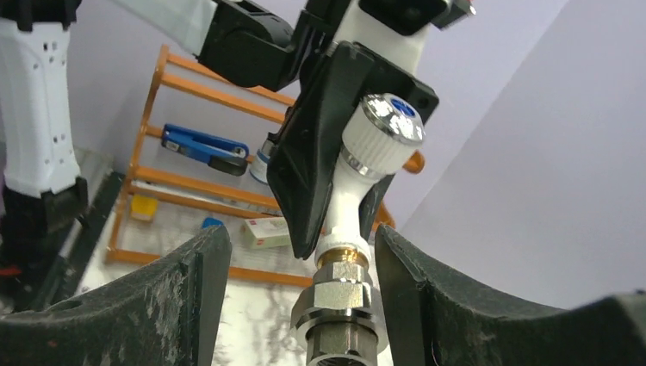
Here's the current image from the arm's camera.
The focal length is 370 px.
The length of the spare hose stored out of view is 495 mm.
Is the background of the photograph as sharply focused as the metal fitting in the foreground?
No, the background appears softer and more blurred than the metal fitting.
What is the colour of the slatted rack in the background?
The slatted rack is orange-brown.
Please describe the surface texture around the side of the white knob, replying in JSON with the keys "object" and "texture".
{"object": "white knob", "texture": "ridged"}
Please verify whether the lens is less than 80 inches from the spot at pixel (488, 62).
Yes.
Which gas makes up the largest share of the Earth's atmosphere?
Nitrogen
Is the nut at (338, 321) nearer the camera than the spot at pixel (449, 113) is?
Yes.
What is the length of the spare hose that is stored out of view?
495 mm
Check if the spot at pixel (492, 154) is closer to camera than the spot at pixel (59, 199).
No.
